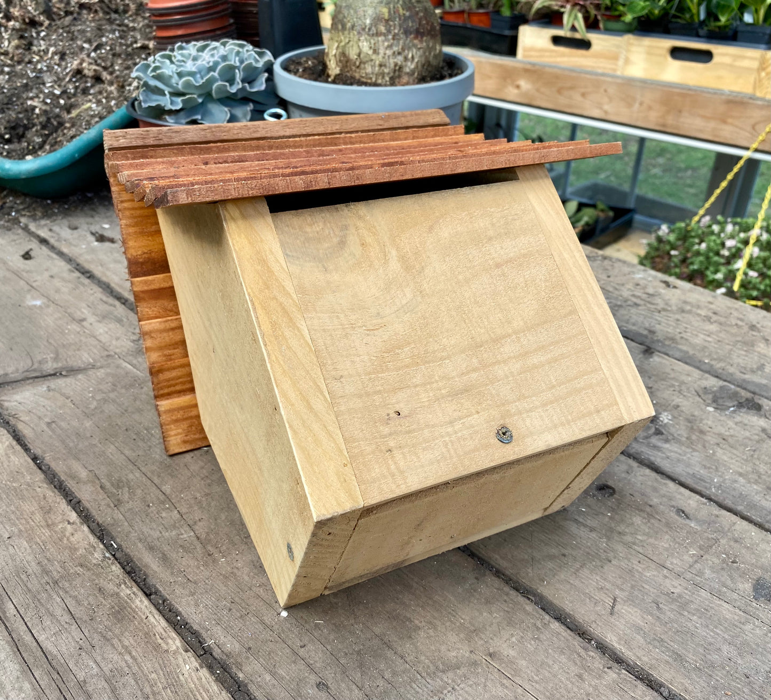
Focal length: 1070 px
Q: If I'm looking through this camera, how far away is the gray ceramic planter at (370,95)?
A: approximately 46.3 in
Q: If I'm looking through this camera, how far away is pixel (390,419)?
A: approximately 30.7 in
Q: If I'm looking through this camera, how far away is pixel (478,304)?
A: approximately 32.5 in
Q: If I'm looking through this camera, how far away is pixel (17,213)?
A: approximately 52.6 in
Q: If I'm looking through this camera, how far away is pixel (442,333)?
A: approximately 31.9 in
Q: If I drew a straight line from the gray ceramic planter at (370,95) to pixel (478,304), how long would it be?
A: approximately 17.2 in
